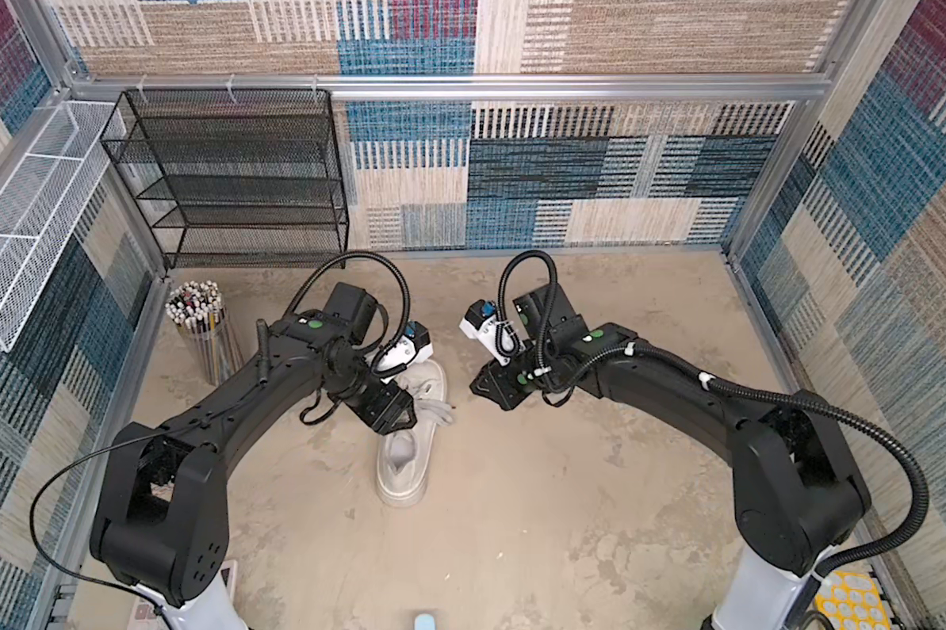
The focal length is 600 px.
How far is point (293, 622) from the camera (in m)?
0.804
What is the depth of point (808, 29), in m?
0.918
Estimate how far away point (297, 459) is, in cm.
95.4
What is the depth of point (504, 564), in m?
0.851
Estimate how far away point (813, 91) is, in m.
0.950
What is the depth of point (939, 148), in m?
0.766
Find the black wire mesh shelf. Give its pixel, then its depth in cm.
(216, 173), 110.5 cm
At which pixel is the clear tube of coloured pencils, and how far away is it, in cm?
(197, 309), 90.5 cm
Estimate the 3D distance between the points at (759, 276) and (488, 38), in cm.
72.3
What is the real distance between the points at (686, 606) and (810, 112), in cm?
80.2
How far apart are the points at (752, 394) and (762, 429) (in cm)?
5.4
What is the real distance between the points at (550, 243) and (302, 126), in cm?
55.5
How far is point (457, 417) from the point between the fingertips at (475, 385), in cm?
10.1
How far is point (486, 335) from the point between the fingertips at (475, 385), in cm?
10.8
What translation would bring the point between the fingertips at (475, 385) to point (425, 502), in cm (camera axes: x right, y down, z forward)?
-7.5, 17.6, -0.4
